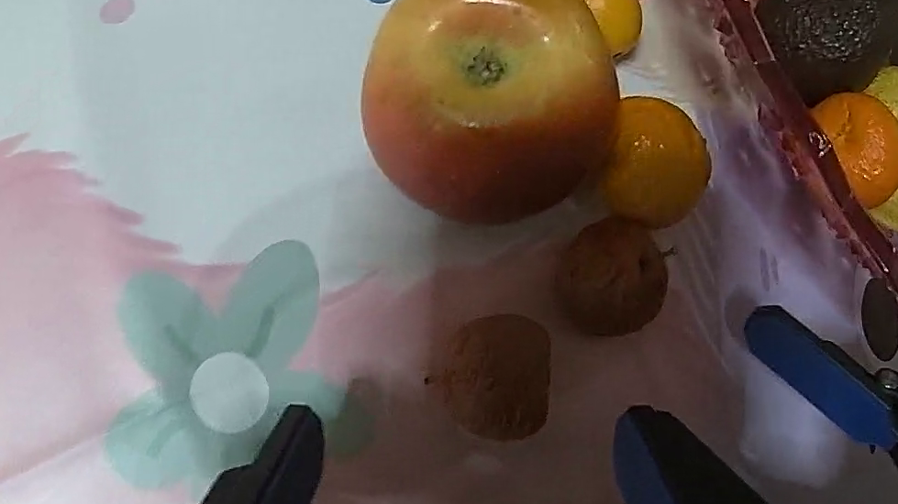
1. in the photo, does the small brown fruit seen at x=611, y=279 have to go down or up to get to the avocado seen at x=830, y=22?
up
2. From the camera's view, compared with the avocado, is the small brown fruit seen at x=611, y=279 right or left?
left
3. Is the small brown fruit seen at x=611, y=279 skinnier than 0.55 in?
Nope.
